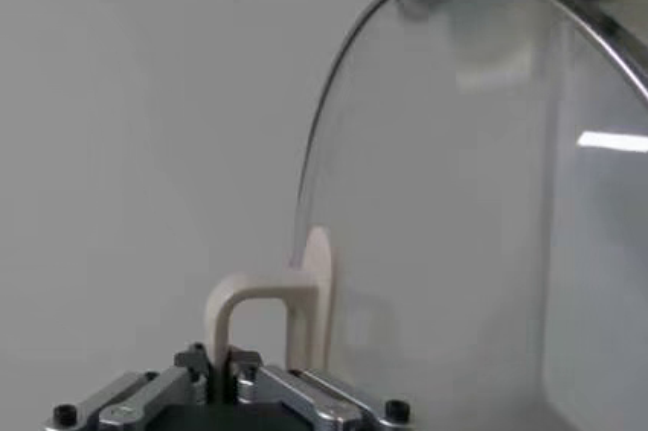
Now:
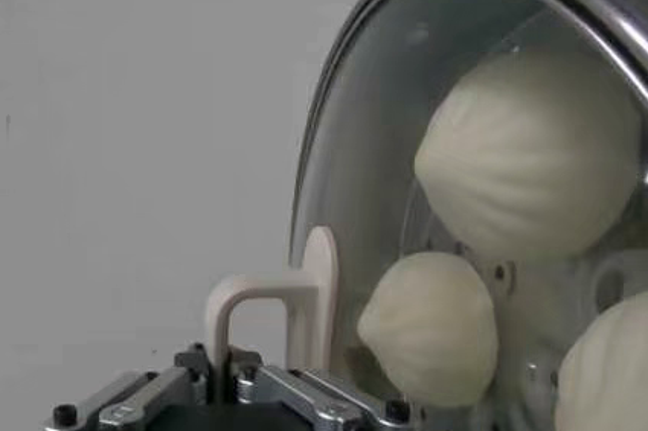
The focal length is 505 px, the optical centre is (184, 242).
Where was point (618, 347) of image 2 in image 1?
out of view
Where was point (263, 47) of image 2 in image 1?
out of view
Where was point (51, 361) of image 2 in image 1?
[140, 19]
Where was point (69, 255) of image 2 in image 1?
out of view
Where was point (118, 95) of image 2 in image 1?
out of view
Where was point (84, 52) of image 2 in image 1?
out of view
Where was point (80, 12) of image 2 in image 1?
out of view
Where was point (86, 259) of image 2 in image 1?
out of view
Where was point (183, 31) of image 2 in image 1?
out of view
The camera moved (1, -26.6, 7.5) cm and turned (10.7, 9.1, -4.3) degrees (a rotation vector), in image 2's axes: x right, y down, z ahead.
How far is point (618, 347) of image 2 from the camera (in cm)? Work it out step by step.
Match in image 1: out of view, so can't triangulate
Depth ≈ 11.9 cm
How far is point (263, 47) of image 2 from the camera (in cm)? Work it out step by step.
Match in image 1: out of view, so can't triangulate
Depth ≈ 47.3 cm
